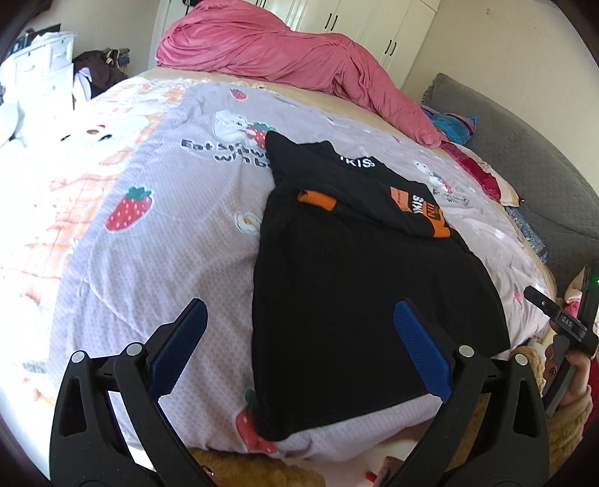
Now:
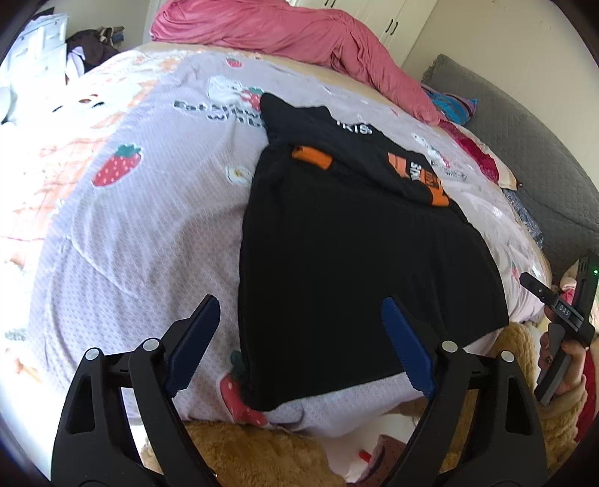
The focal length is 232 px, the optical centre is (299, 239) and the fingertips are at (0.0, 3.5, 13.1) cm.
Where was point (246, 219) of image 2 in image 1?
[257, 269]
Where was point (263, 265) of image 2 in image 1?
[274, 315]
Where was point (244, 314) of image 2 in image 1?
[258, 358]
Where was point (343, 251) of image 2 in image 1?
[347, 296]
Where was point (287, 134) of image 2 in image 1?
[292, 178]
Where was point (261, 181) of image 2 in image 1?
[269, 229]
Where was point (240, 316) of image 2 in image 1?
[254, 360]
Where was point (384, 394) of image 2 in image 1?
[386, 422]
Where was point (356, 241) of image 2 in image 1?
[359, 285]
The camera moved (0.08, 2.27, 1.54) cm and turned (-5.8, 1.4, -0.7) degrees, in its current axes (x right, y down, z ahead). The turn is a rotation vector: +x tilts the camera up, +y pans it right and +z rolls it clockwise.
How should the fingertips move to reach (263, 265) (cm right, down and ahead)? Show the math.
Same point in image 1: (274, 315)
Lens distortion: too large to triangulate
Estimated depth ≈ 15.9 cm
Right of the camera = (x − centre x) × depth ÷ focal length = (263 − 299) × 15.9 ÷ 232 = -2.5 cm
Down from the camera = (y − centre y) × depth ÷ focal length = (265 − 239) × 15.9 ÷ 232 = 1.8 cm
Offset = (right, down, depth) − fingertips = (-2.5, 1.8, 15.9) − (0.0, 3.5, 13.1) = (-2.5, -1.7, 2.8) cm
Would the fingertips close on that exact spot? no
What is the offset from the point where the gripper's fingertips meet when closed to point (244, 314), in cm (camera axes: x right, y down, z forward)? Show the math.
Same point in image 1: (258, 358)
Lens distortion: too large to triangulate
Estimated depth ≈ 13.7 cm
Right of the camera ≈ -3.4 cm
Down from the camera ≈ 4.7 cm
Offset = (right, down, depth) − fingertips = (-3.4, 4.7, 13.7) − (0.0, 3.5, 13.1) = (-3.4, 1.2, 0.6) cm
Would the fingertips close on that exact spot? maybe
